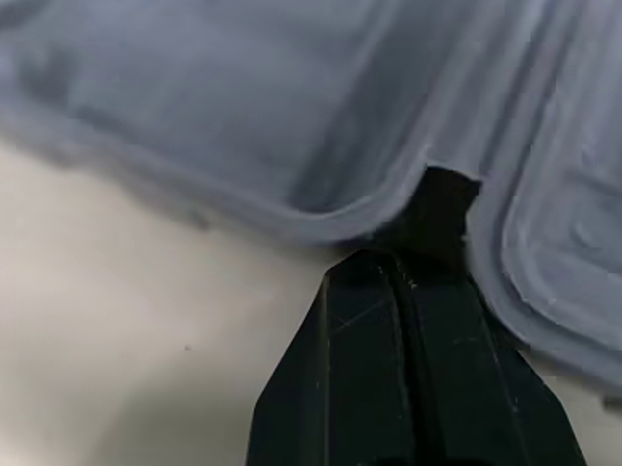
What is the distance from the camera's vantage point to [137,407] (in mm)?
95

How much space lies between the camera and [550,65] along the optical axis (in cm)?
9.8

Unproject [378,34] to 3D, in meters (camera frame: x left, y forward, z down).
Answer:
(-0.012, 0.108, -0.034)

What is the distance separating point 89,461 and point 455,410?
0.059 metres

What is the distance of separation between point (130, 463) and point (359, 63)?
7.2 cm

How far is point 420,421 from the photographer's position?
0.061 meters

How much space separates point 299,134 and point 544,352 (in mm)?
49

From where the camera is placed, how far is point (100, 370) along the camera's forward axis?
9.8 cm

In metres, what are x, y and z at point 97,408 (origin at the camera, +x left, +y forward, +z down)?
(0.032, 0.095, 0.026)

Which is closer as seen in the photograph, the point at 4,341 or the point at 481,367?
the point at 481,367

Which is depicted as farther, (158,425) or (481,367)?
(158,425)

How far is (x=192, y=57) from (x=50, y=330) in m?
0.051

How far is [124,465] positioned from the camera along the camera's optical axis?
92 mm

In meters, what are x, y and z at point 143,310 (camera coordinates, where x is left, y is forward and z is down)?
(0.024, 0.093, 0.011)

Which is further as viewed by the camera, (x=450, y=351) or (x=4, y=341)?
(x=4, y=341)

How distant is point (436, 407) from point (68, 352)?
6.3cm

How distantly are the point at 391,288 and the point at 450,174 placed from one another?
0.019 metres

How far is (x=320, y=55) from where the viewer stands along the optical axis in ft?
0.354

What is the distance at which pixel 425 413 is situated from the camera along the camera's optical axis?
6.1 centimetres

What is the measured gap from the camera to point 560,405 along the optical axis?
0.064m

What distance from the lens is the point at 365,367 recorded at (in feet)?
0.212
